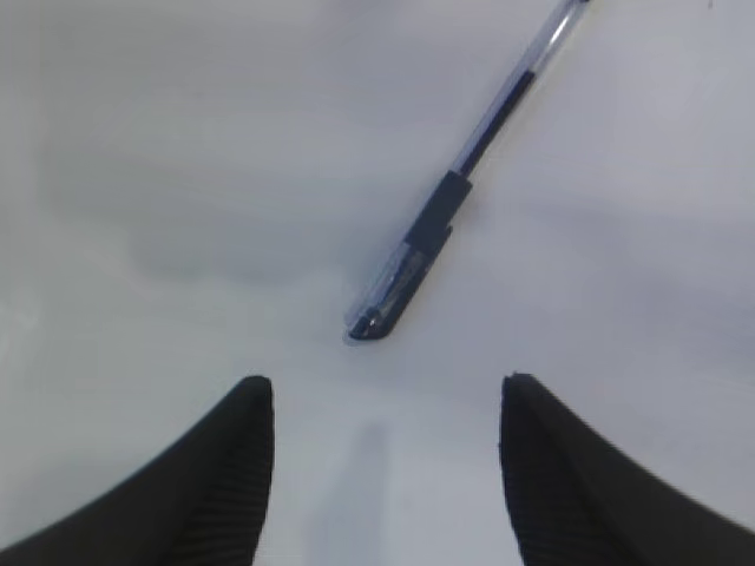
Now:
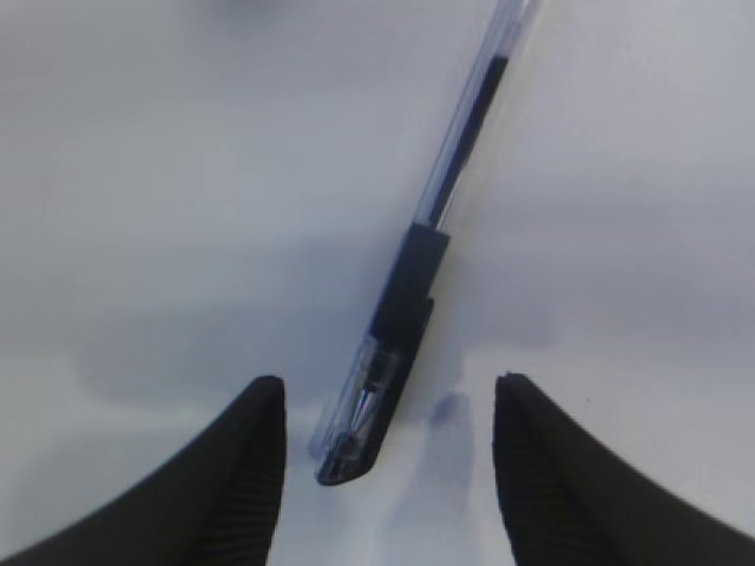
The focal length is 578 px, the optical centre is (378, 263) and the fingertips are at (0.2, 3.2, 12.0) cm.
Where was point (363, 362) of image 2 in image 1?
[397, 259]
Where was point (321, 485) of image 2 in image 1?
[350, 338]
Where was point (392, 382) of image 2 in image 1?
[413, 277]
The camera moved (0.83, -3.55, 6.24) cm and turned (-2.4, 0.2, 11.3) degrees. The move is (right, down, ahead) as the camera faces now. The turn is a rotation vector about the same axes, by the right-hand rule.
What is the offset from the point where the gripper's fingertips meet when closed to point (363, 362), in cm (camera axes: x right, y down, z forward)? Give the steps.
Match in image 1: (397, 259)
Lens distortion: small
Corrected for the turn = (397, 259) rotated by (2.4, -0.2, -11.3) degrees = (391, 231)
Parallax in y = 231 − 362 = -131 px
Pixels from centre = 231 − 263 = -32 px
Depth = (focal length × move down − pixels from centre × move ahead) / parallax = (578 × (-3.55) − (-32) × 6.24) / (-131) = (-2051.9 − (-199.68)) / (-131) = -1852.22 / (-131) = 14.1 cm
Right of the camera = (x − centre x) × depth / focal length = (363 − 378) × 14.1 / 578 = -0.4 cm
Down from the camera = (y − centre y) × depth / focal length = (362 − 263) × 14.1 / 578 = 2.4 cm
Offset = (right, down, depth) − fingertips = (-0.4, 2.4, 14.1) − (0.2, 3.2, 12.0) = (-0.6, -0.8, 2.1) cm
Between the fingers? no
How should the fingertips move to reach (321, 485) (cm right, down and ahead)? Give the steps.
Match in image 1: (350, 338)
Lens distortion: small
Corrected for the turn = (350, 338) rotated by (2.4, -0.2, -11.3) degrees = (361, 318)
Parallax in y = 318 − 485 = -167 px
Pixels from centre = 318 − 263 = 55 px
Depth = (focal length × move down − pixels from centre × move ahead) / parallax = (578 × (-3.55) − 55 × 6.24) / (-167) = (-2051.9 − 343.2) / (-167) = -2395.1 / (-167) = 14.3 cm
Right of the camera = (x − centre x) × depth / focal length = (321 − 378) × 14.3 / 578 = -1.4 cm
Down from the camera = (y − centre y) × depth / focal length = (485 − 263) × 14.3 / 578 = 5.5 cm
Offset = (right, down, depth) − fingertips = (-1.4, 5.5, 14.3) − (0.2, 3.2, 12.0) = (-1.6, 2.3, 2.3) cm
Between the fingers? no
